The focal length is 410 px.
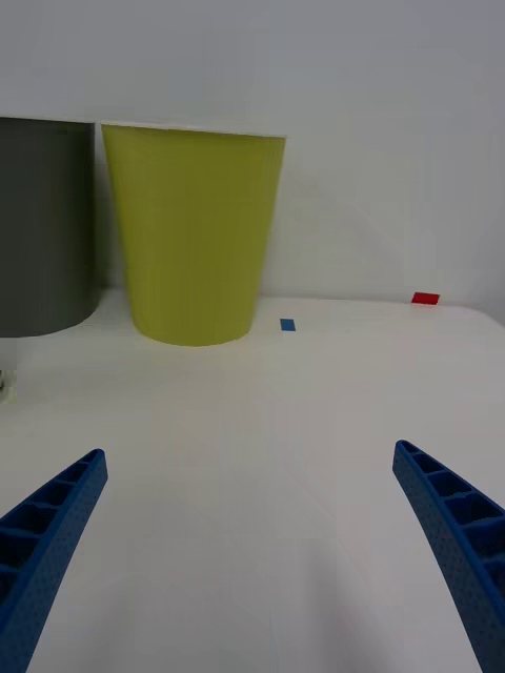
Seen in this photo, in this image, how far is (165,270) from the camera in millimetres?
438

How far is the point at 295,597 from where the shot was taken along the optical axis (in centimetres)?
23.0

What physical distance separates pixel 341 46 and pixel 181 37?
0.194m

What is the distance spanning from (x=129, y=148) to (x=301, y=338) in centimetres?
28.8

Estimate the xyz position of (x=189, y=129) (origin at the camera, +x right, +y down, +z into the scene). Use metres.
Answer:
(-0.054, -0.183, 0.361)

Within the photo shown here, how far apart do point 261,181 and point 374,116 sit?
233mm

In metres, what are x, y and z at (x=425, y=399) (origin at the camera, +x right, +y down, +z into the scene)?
(0.180, 0.064, 0.423)

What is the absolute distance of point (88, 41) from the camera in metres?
0.487

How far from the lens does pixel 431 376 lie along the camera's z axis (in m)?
0.464

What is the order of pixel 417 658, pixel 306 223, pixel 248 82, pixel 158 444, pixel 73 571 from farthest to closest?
pixel 306 223 > pixel 248 82 > pixel 158 444 > pixel 73 571 > pixel 417 658

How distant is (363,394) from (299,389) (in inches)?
2.58

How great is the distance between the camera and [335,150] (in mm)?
556

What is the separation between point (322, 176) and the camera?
0.571m

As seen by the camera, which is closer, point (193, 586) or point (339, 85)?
point (193, 586)

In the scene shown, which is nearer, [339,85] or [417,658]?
[417,658]

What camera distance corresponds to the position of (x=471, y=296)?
668 mm

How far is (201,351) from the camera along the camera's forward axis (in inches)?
18.69
